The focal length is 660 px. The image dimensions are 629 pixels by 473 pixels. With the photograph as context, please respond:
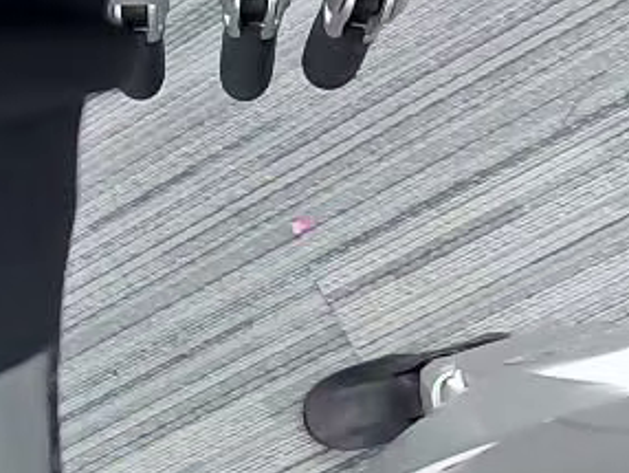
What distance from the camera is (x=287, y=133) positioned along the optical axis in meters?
0.618

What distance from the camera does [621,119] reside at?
61.8 centimetres

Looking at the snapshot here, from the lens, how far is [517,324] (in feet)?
1.976

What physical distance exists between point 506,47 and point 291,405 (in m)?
0.363

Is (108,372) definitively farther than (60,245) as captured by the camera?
Yes

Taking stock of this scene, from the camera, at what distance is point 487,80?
0.622 m

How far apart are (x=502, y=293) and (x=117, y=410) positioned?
352mm

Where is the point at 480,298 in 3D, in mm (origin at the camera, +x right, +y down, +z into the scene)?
(134, 52, 604)

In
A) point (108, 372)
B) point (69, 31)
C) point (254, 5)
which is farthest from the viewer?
point (108, 372)

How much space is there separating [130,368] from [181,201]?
0.165 meters

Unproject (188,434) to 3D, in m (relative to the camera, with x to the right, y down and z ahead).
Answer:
(-0.114, 0.182, 0.593)

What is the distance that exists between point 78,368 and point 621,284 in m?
0.470

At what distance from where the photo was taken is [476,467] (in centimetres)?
19.2

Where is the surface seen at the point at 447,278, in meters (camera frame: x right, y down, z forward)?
(0.108, 0.036, 0.605)

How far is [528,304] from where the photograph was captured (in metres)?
0.603

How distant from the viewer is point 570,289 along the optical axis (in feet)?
1.983

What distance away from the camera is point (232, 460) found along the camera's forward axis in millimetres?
590

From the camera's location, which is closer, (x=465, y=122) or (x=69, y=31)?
(x=69, y=31)

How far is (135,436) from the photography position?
1.942 feet

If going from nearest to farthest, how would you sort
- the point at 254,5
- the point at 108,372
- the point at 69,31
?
the point at 69,31
the point at 254,5
the point at 108,372

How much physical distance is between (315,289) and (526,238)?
0.579 feet

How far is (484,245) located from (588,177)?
3.85 inches
